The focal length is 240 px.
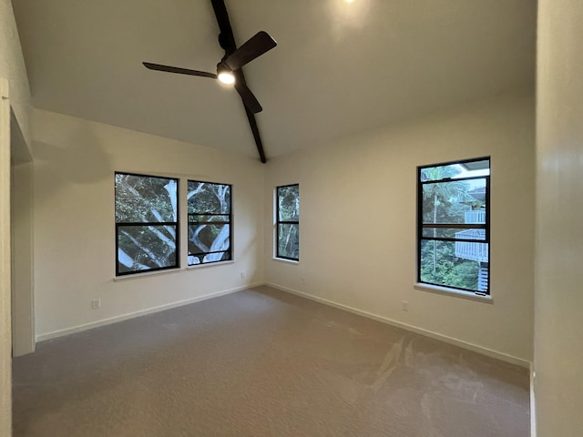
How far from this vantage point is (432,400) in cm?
205

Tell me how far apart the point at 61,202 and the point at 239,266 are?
9.64ft

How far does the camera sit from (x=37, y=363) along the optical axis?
253 cm

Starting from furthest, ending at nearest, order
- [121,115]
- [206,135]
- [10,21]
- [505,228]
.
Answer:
[206,135] → [121,115] → [505,228] → [10,21]

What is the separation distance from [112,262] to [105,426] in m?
2.28

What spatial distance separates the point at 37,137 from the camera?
299 cm

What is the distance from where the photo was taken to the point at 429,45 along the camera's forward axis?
8.05ft

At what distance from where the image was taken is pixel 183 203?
4.20m

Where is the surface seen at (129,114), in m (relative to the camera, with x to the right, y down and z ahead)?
(-2.28, -1.47, 3.45)

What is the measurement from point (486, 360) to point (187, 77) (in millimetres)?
4879

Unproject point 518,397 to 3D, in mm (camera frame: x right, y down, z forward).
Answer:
(1933, 1522, 2078)

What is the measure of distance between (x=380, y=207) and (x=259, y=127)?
102 inches

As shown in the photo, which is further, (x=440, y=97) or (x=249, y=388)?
(x=440, y=97)

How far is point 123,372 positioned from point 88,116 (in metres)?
3.20

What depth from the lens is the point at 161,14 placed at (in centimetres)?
255

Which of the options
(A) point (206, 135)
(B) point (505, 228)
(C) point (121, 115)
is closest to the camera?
(B) point (505, 228)

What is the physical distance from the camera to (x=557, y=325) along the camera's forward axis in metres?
0.76

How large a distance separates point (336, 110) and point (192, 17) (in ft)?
6.73

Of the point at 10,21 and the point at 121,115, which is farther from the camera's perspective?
the point at 121,115

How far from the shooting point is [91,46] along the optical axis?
8.63 ft

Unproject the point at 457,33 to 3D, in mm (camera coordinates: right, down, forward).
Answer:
(1559, -1738, 2291)

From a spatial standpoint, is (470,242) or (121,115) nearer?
(470,242)

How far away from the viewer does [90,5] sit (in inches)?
92.0
